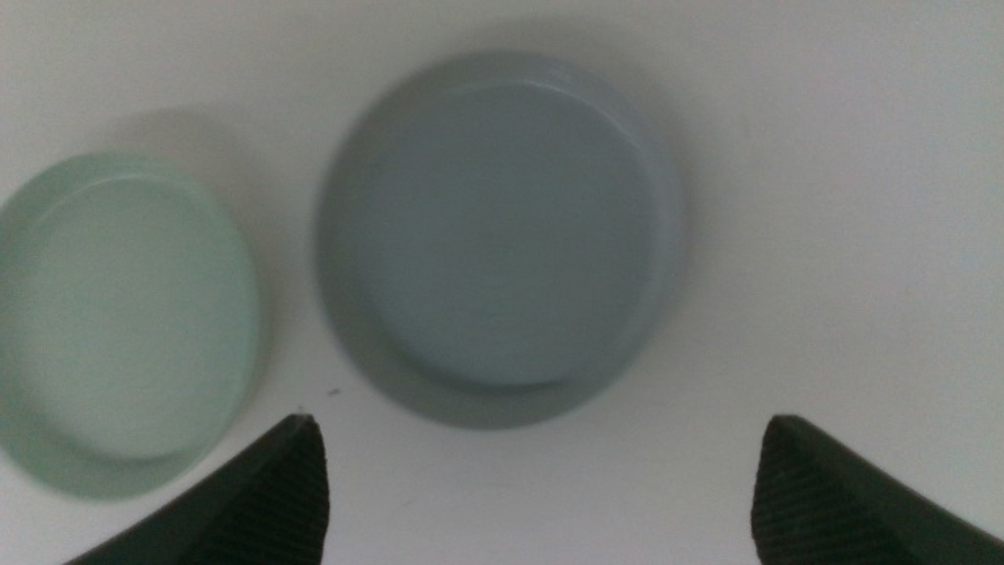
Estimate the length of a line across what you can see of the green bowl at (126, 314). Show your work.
True span ≈ 19.0 cm
Edge pixels: (134, 154), (134, 495)
Span in the image = 495 − 154 = 341 px
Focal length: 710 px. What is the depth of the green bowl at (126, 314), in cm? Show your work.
Distance = focal length × true span / span in the image = 710 × 19.0 / 341 = 39.6 cm
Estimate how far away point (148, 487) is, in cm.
37.8
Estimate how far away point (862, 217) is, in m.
0.319
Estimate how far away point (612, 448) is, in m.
0.335
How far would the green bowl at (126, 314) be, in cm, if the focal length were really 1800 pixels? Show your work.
Distance = focal length × true span / span in the image = 1800 × 19.0 / 341 = 100.3 cm
